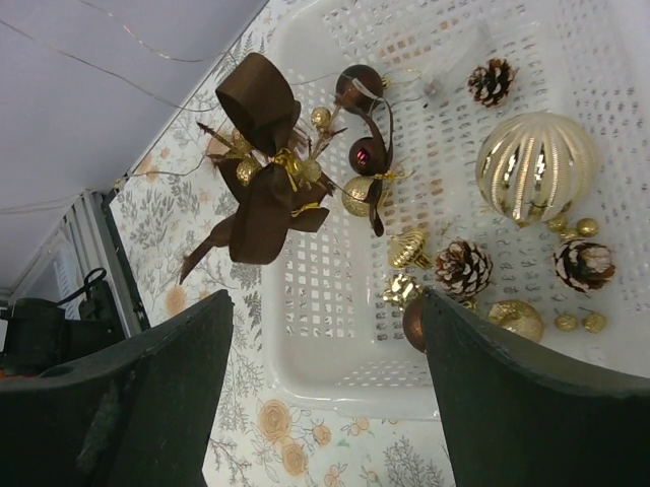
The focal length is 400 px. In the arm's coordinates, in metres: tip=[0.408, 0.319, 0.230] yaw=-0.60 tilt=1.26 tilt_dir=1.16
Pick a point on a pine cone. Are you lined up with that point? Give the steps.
Pine cone: at (463, 268)
Spot straight below the gripper: (459, 345)
Error right in the image ≈ 0.020 m
Error up in the image ≈ 0.050 m
Image right, in the arm's axes = (cos(yaw), sin(yaw)) = (cos(-0.60), sin(-0.60)) = (0.825, -0.565)
Image up, in the arm's axes = (-sin(yaw), cos(yaw)) = (0.565, 0.825)
Move = error right × image right + error up × image up = 0.020 × (0.825, -0.565) + 0.050 × (0.565, 0.825) = (0.045, 0.030) m
Target = tip + move = (0.408, 0.319) + (0.045, 0.030) = (0.453, 0.349) m
Length of the move = √(0.045² + 0.030²) = 0.054 m
Lined up (within 0.02 m)? 0.054 ≥ 0.02, so no
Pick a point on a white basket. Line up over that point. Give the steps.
White basket: at (337, 350)
Spot straight below the gripper: (459, 345)
Error right in the image ≈ -0.090 m
Error up in the image ≈ -0.001 m
Image right, in the arm's axes = (cos(yaw), sin(yaw)) = (cos(-0.60), sin(-0.60)) = (0.825, -0.565)
Image up, in the arm's axes = (-sin(yaw), cos(yaw)) = (0.565, 0.825)
Move = error right × image right + error up × image up = -0.090 × (0.825, -0.565) + (-0.001) × (0.565, 0.825) = (-0.075, 0.050) m
Target = tip + move = (0.408, 0.319) + (-0.075, 0.050) = (0.333, 0.369) m
Length of the move = √((-0.075)² + 0.050²) = 0.090 m
Lined up before moving (within 0.02 m)? 0.090 ≥ 0.02, so no
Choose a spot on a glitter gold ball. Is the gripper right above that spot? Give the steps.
Glitter gold ball: at (587, 228)
Spot straight below the gripper: (459, 345)
Error right in the image ≈ 0.104 m
Error up in the image ≈ 0.073 m
Image right, in the arm's axes = (cos(yaw), sin(yaw)) = (cos(-0.60), sin(-0.60)) = (0.825, -0.565)
Image up, in the arm's axes = (-sin(yaw), cos(yaw)) = (0.565, 0.825)
Move = error right × image right + error up × image up = 0.104 × (0.825, -0.565) + 0.073 × (0.565, 0.825) = (0.127, 0.001) m
Target = tip + move = (0.408, 0.319) + (0.127, 0.001) = (0.535, 0.320) m
Length of the move = √(0.127² + 0.001²) = 0.127 m
Lined up (within 0.02 m)? 0.127 ≥ 0.02, so no
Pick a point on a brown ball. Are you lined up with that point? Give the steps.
Brown ball: at (348, 93)
Spot straight below the gripper: (459, 345)
Error right in the image ≈ -0.065 m
Error up in the image ≈ 0.239 m
Image right, in the arm's axes = (cos(yaw), sin(yaw)) = (cos(-0.60), sin(-0.60)) = (0.825, -0.565)
Image up, in the arm's axes = (-sin(yaw), cos(yaw)) = (0.565, 0.825)
Move = error right × image right + error up × image up = -0.065 × (0.825, -0.565) + 0.239 × (0.565, 0.825) = (0.081, 0.234) m
Target = tip + move = (0.408, 0.319) + (0.081, 0.234) = (0.489, 0.553) m
Length of the move = √(0.081² + 0.234²) = 0.248 m
Lined up (within 0.02 m)? 0.248 ≥ 0.02, so no
